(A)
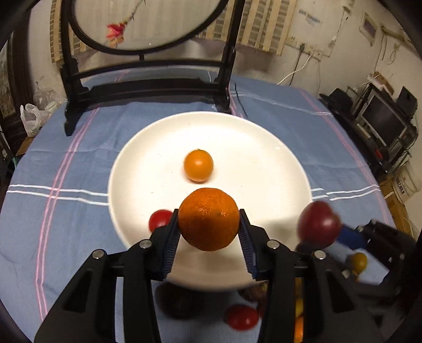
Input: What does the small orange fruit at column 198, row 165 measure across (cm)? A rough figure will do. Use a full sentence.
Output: The breadth of the small orange fruit at column 198, row 165 is about 4cm.
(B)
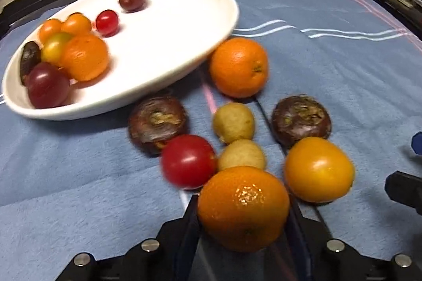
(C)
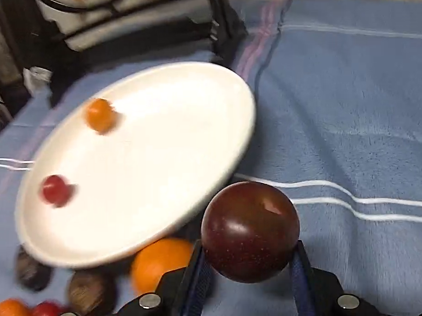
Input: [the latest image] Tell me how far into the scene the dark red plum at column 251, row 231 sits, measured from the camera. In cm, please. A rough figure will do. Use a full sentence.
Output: From the lens, the dark red plum at column 251, row 231 is about 10cm away.
